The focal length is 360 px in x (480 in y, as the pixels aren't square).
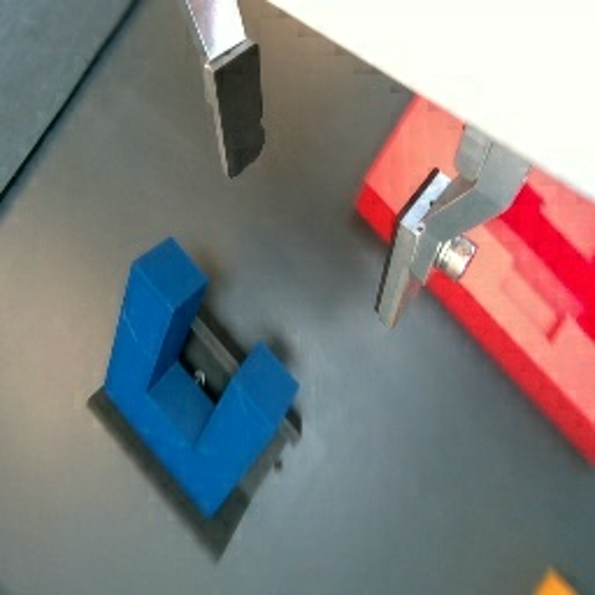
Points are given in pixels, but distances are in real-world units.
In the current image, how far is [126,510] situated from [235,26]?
0.869 ft

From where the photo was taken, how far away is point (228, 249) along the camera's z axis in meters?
0.284

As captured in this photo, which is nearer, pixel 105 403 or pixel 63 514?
pixel 105 403

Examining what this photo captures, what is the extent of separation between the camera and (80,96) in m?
0.294

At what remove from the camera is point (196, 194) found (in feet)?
0.941

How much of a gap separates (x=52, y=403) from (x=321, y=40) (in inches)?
11.96

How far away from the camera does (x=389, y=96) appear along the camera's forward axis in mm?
285

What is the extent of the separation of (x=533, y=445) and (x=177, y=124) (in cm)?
33.0

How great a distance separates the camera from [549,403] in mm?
243

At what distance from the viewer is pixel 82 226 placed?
11.37 inches

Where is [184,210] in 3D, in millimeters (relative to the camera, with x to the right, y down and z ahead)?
(-84, -51, 286)

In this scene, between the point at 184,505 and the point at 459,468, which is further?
the point at 459,468

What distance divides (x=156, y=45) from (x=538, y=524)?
0.405m

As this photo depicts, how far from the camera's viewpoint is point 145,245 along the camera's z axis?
28.6 cm

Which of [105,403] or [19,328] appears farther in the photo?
[19,328]

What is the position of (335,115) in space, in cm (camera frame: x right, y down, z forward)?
(3.5, -10.8, 28.6)

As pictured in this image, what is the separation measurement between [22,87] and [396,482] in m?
0.359

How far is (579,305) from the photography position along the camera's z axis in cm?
26.3

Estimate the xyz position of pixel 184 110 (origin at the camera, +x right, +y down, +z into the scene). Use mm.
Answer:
(-85, -113, 290)

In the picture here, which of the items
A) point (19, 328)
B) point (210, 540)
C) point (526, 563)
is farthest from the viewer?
point (19, 328)

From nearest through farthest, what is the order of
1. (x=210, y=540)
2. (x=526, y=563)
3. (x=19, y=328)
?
(x=210, y=540)
(x=526, y=563)
(x=19, y=328)

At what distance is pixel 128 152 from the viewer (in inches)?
11.44

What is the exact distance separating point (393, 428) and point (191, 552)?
0.551 feet
